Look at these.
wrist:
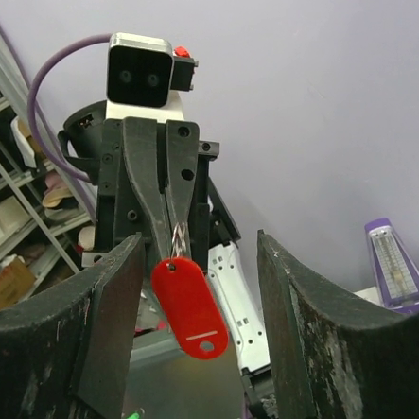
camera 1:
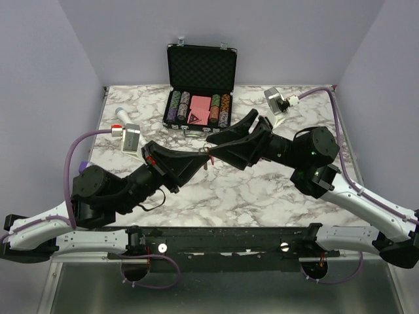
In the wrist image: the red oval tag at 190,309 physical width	2.1 centimetres
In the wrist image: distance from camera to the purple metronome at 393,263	58.9 centimetres
